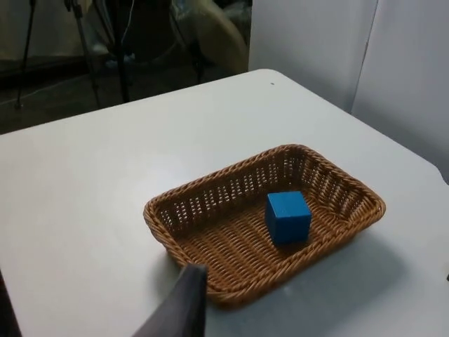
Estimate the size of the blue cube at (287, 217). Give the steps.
True span ≈ 7.0 cm
Edges: (286, 192), (290, 243)
Span in pixels = √((290 − 286)² + (243 − 192)²) = 51 px
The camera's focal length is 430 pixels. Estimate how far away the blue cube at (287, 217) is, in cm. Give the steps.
Depth = focal length × true span ÷ span in pixels = 430 × 7.0 ÷ 51 = 59.0 cm
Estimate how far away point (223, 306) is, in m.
0.52
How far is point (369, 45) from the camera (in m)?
0.87
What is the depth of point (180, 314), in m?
0.09
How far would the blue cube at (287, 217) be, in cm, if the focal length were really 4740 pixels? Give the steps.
Depth = focal length × true span ÷ span in pixels = 4740 × 7.0 ÷ 51 = 650.6 cm
